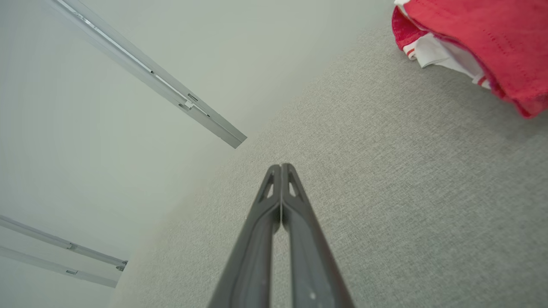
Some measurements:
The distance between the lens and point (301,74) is 70.9 centimeters.
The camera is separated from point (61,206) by 91.5 centimeters.
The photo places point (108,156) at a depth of 80.3 centimeters.
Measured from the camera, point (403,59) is 25.1 centimeters away.
